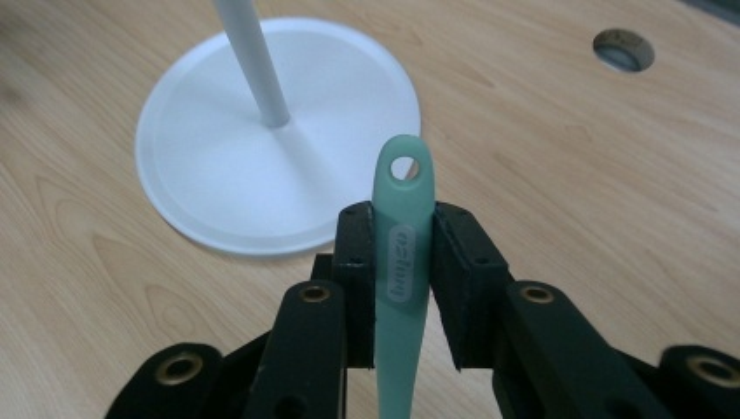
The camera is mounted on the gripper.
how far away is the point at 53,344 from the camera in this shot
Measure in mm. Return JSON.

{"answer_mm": 227}

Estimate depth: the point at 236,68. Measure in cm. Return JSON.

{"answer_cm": 29.8}

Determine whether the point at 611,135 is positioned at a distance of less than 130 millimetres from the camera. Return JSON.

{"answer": false}

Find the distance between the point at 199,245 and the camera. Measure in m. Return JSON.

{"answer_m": 0.251}

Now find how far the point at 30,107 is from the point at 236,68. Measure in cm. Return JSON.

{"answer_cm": 16.5}

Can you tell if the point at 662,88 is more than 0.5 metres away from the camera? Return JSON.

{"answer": false}

